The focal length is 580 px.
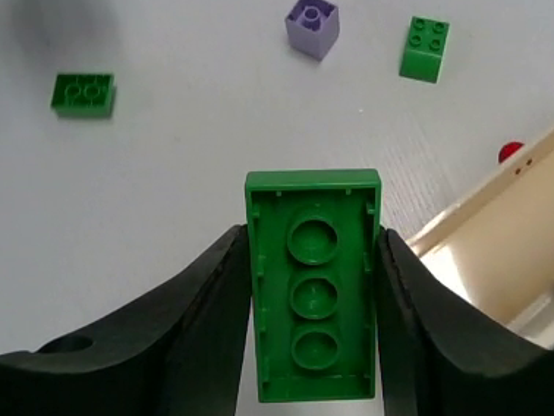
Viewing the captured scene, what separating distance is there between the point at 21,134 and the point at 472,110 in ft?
1.24

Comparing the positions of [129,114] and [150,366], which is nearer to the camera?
[150,366]

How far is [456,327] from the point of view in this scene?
3.28 inches

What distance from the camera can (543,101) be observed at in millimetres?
445

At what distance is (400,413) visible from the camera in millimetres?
92

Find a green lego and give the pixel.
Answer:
[312, 330]

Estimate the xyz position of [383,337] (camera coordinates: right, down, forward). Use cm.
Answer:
(2.3, 2.7, 12.1)

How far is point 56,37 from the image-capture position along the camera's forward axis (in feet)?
1.72

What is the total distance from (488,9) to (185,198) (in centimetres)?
30.4

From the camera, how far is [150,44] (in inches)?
20.08

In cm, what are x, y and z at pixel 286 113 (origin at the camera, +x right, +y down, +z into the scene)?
(0.8, -7.9, 47.5)

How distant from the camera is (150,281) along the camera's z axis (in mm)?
454

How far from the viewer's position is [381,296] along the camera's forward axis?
4.91 inches

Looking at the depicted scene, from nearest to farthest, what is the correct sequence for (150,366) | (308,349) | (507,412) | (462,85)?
(507,412)
(150,366)
(308,349)
(462,85)

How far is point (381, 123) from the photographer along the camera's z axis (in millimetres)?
461

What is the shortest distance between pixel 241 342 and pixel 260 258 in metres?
0.02

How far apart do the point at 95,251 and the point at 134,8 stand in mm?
221

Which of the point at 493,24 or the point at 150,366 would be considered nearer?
the point at 150,366
